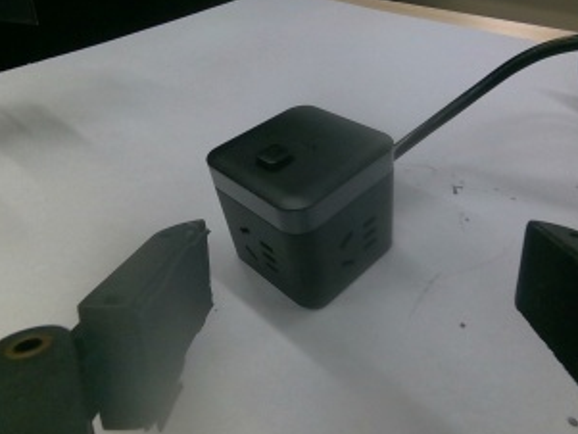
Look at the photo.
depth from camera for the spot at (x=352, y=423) The depth is 141 mm.
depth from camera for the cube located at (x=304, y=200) The depth is 143 mm.
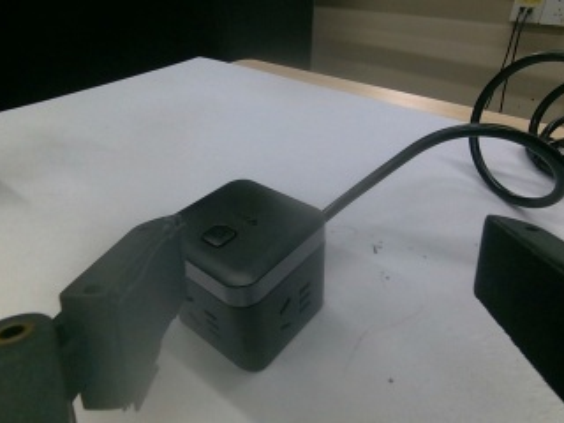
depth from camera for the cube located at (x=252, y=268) The depth is 146 mm.
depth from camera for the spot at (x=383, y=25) The depth is 1488 mm.
